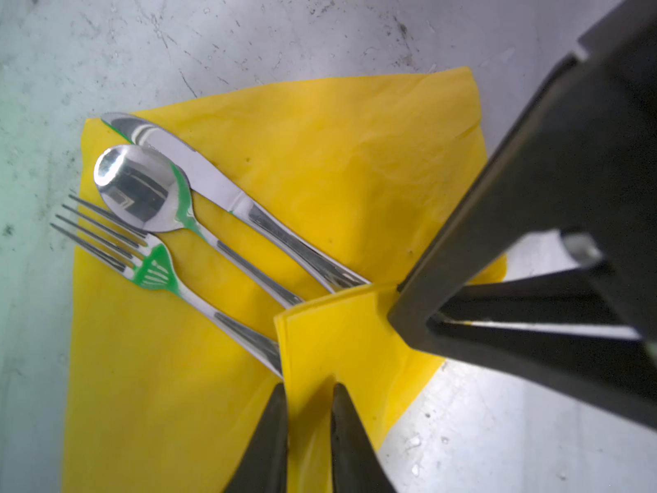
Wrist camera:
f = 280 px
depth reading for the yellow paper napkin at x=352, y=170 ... 0.130 m
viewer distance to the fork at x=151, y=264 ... 0.129 m
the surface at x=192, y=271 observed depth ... 0.128 m
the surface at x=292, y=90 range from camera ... 0.138 m
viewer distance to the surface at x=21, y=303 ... 0.131 m
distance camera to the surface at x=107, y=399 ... 0.121 m
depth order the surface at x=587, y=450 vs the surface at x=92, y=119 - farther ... the surface at x=92, y=119
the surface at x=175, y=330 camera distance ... 0.125 m
